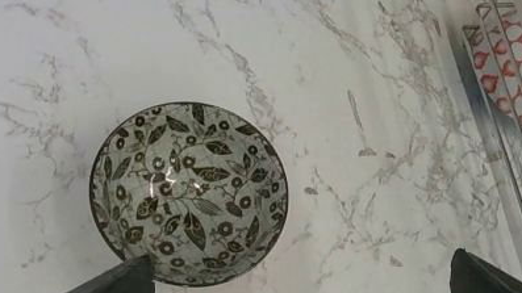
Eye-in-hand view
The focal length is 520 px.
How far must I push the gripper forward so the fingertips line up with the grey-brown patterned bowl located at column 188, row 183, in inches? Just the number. 6.2
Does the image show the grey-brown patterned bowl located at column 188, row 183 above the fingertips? yes
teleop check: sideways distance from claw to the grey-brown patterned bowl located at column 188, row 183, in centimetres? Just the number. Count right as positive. -7.9
